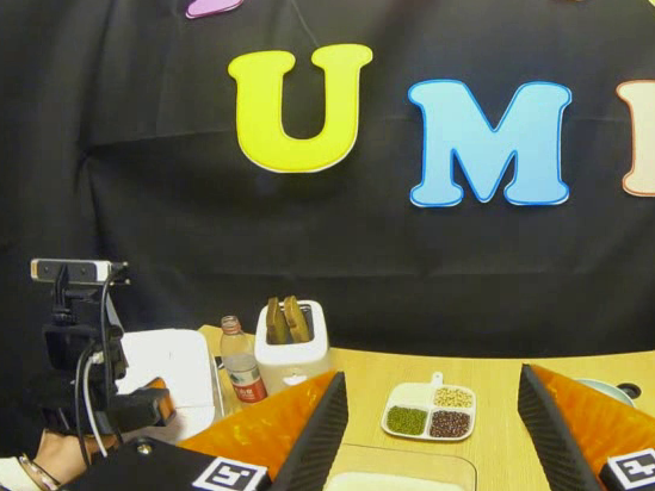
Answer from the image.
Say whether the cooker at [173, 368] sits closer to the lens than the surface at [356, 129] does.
Yes

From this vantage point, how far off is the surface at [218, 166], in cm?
About 84.1 centimeters.

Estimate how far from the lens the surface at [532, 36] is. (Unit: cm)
60.5 centimeters from the camera.

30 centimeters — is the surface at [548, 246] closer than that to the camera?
No

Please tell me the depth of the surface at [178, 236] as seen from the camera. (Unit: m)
I'd say 0.920 meters.

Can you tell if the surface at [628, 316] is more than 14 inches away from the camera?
Yes

